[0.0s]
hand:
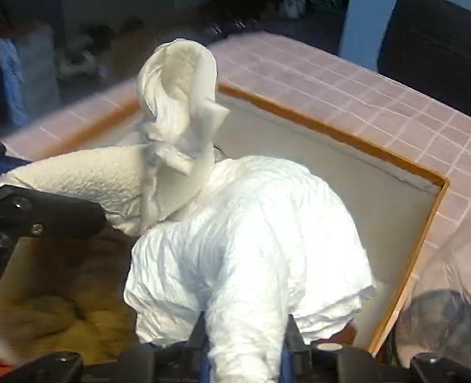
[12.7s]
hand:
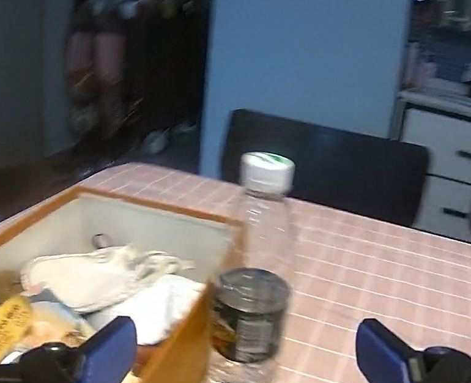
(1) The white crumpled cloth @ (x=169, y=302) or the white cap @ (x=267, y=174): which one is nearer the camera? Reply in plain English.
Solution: The white cap is nearer.
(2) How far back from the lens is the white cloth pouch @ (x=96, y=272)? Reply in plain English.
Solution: It's about 48.1 centimetres away.
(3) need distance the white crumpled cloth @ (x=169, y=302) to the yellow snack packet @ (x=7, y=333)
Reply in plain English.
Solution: About 14.4 centimetres, straight-line.
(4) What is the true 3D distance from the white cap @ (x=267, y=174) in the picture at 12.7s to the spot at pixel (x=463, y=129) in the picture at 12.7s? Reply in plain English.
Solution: 197.2 centimetres
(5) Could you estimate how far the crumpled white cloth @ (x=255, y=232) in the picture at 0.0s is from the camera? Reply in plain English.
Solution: About 13.2 centimetres from the camera.
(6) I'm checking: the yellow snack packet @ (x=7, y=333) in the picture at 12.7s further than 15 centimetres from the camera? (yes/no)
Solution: yes
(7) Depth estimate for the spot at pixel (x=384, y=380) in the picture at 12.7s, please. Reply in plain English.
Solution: Roughly 10.4 centimetres.
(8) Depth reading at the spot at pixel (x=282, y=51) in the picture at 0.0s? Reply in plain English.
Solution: It's about 68.7 centimetres away.
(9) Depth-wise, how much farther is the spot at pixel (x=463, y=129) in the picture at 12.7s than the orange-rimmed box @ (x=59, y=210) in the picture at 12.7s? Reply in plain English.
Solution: That's about 145.8 centimetres.
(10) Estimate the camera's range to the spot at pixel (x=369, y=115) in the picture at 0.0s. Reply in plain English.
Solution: 55.8 centimetres or so.
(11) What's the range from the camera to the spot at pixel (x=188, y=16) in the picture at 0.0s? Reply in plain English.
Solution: Somewhere near 270.7 centimetres.
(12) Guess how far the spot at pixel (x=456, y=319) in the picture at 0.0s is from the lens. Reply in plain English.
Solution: I'd say 14.6 centimetres.
